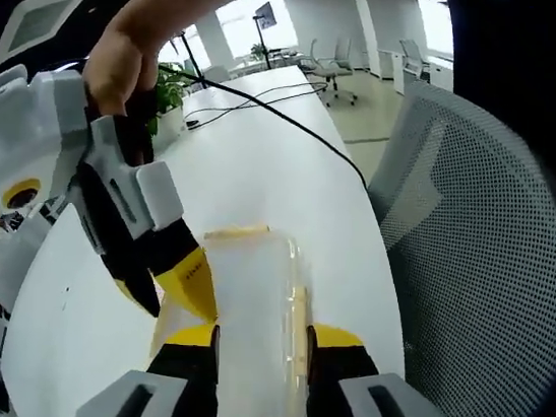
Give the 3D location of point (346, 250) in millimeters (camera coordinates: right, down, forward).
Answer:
(78, 46, 234)

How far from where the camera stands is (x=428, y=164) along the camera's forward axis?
0.190 metres

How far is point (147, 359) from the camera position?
0.167m

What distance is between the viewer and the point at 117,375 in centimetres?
14.8

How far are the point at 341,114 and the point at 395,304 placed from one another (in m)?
2.728

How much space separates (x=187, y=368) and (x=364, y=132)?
2367mm

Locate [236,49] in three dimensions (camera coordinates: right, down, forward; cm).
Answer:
(-92.8, -395.8, 415.2)

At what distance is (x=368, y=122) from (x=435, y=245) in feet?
8.033

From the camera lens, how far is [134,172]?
7.9 centimetres

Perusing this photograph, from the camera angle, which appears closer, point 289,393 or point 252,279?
point 289,393

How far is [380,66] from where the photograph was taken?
3.279m

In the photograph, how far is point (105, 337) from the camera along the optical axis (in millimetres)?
191

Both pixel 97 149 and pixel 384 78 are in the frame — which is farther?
pixel 384 78

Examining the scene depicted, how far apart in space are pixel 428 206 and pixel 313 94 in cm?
64.6

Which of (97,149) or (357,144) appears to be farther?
(357,144)

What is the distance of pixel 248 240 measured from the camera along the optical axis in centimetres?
27.1

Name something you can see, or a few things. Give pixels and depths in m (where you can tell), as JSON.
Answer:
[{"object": "white table", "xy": [247, 168], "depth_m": 0.401}, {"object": "black cable", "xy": [288, 118]}, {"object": "clear plastic container", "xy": [252, 280]}, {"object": "grey mesh chair", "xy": [481, 228]}]

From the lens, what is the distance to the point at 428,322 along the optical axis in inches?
6.24
